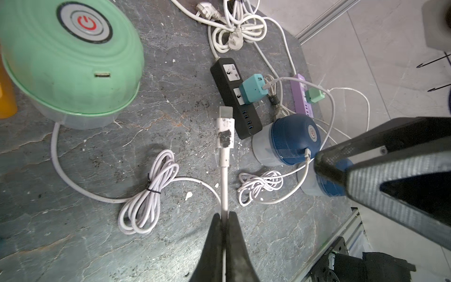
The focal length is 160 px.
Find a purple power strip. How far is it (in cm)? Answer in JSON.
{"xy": [303, 107], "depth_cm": 50.0}
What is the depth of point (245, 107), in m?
0.322
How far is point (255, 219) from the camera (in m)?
0.299
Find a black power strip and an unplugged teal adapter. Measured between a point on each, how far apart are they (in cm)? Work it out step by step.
Black power strip: pixel (224, 71), depth ≈ 31.1 cm
Unplugged teal adapter: pixel (252, 92), depth ≈ 30.1 cm
Gap across the image ≈ 6.8 cm
Depth gap = 31.1 - 30.1 = 1.0 cm
Total distance = √(gap across the image² + depth gap²) = √(6.8² + 1.0²) = 6.9 cm
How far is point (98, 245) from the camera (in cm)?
16.5
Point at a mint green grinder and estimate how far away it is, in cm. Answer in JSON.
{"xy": [72, 54], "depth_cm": 10.0}
